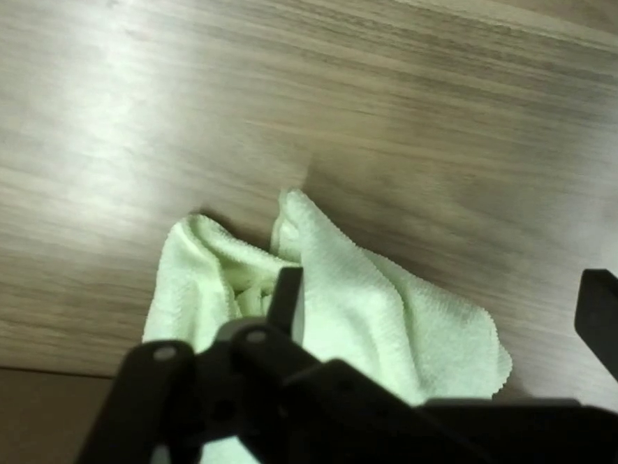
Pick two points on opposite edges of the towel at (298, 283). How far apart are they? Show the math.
Real size ≈ 17.6 cm
Edge pixels: (162, 251), (496, 330)
Apparent size = √((496 - 162)² + (330 - 251)²) = 343 px
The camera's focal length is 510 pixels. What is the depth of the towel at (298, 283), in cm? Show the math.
Depth = focal length · real size / apparent size = 510 · 17.6 / 343 = 26.2 cm
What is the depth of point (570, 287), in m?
0.316
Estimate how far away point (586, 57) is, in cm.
28.2
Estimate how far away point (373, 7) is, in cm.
26.8
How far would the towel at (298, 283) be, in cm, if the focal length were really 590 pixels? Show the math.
Depth = focal length · real size / apparent size = 590 · 17.6 / 343 = 30.3 cm
